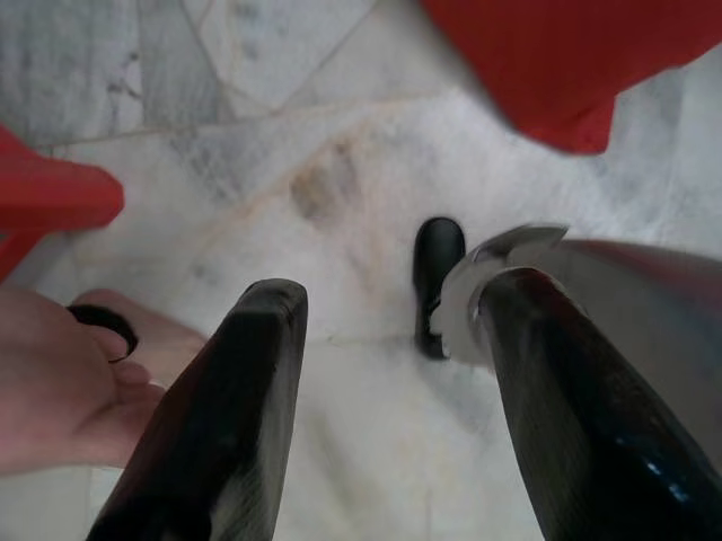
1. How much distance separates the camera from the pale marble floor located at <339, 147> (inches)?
~23.5in
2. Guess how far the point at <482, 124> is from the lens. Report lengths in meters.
~0.591m
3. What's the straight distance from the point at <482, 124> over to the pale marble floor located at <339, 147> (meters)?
~0.187m
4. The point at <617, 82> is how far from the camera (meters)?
~0.455m
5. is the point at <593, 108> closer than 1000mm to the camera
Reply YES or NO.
YES
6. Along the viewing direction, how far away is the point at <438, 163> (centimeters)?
~59.8cm
